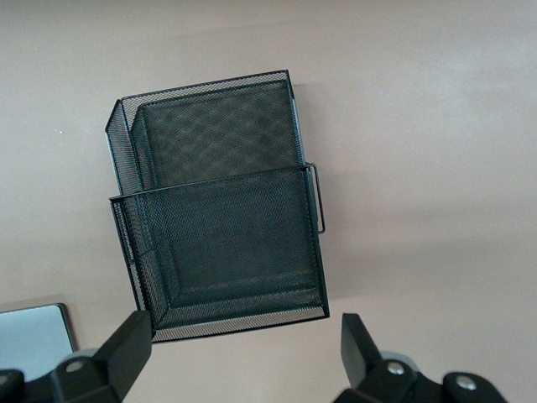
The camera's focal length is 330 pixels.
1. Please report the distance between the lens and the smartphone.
23.1 inches
